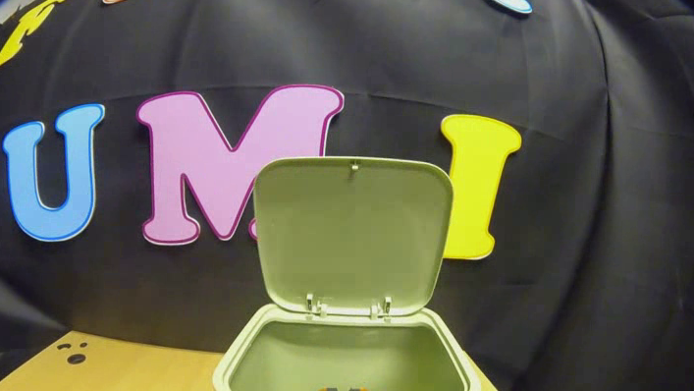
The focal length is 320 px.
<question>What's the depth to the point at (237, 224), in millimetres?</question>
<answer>It's 523 millimetres away.</answer>
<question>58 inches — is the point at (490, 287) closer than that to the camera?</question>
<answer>Yes.</answer>
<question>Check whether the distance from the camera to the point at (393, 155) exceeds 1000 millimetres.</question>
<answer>No.</answer>
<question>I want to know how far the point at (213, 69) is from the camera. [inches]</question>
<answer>18.5 inches.</answer>
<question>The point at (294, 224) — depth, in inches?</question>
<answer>That's 11.6 inches.</answer>
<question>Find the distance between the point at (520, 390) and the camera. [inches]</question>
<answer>Maybe 24.9 inches.</answer>
